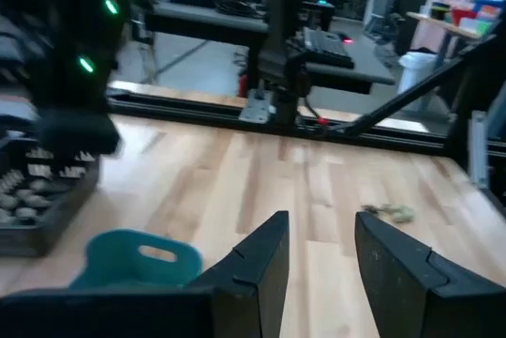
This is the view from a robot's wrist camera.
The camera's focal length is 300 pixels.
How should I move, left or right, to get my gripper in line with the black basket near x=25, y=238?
left
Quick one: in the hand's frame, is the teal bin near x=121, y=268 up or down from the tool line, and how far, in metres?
down 0.121 m
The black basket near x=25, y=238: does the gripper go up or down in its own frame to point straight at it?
down
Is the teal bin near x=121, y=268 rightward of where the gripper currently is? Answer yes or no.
no
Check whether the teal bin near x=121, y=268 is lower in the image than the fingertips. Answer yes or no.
yes
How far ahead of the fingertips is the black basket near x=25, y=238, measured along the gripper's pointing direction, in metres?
0.137 m
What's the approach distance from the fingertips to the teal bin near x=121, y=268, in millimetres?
131 mm
